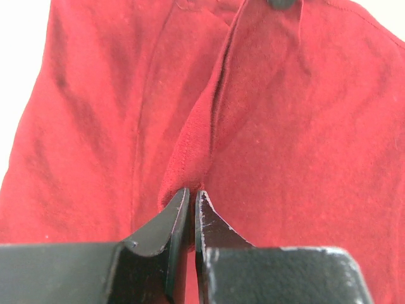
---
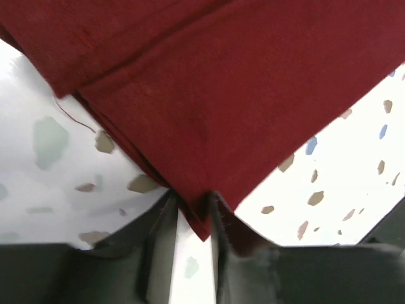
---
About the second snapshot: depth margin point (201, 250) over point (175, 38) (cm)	6.3
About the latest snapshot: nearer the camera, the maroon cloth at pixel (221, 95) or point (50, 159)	point (50, 159)
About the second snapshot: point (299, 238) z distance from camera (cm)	23.8
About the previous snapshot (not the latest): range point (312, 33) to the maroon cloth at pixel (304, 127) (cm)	8.3
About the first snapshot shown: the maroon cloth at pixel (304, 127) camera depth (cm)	20.9
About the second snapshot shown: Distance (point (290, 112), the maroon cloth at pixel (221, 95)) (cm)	5.4
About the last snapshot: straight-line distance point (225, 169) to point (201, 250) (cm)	7.0
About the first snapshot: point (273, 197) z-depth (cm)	20.5
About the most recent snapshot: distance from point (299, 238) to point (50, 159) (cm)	21.9
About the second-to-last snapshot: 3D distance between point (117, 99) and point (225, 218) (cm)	13.4
